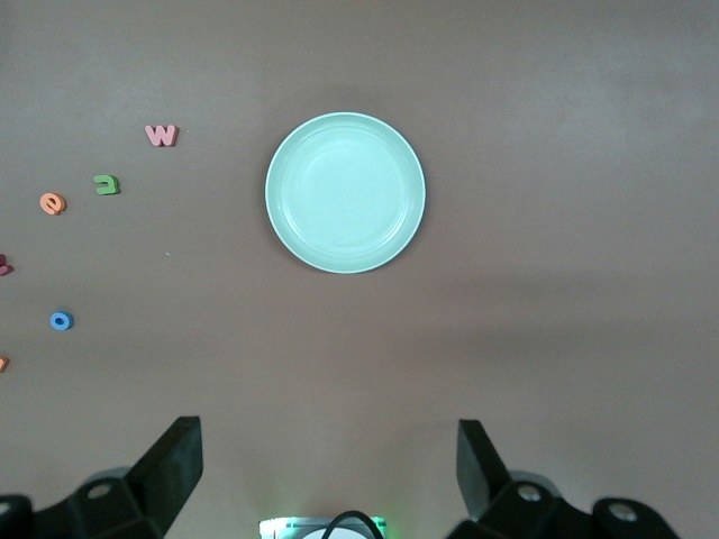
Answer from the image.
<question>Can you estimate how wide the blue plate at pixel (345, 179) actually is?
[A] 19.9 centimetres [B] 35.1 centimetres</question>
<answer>[A] 19.9 centimetres</answer>
